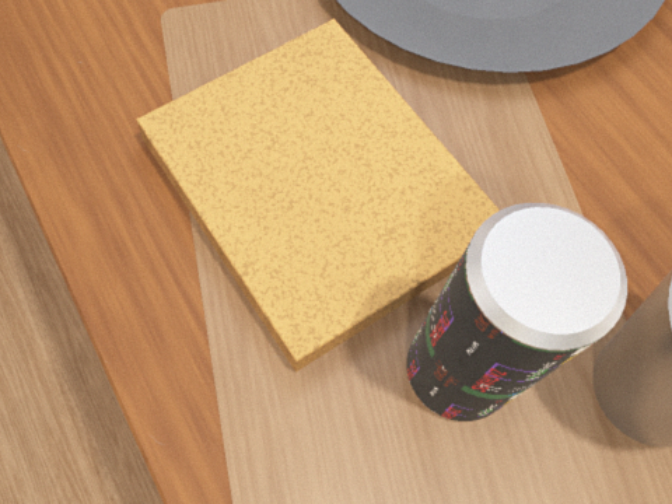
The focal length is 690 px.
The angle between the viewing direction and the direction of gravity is 24°.
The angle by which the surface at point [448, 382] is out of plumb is 0°.
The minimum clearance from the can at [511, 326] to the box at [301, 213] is 16 millimeters.
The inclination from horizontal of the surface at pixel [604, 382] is 83°.
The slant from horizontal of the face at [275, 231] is 0°.
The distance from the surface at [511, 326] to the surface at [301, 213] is 160 millimeters.
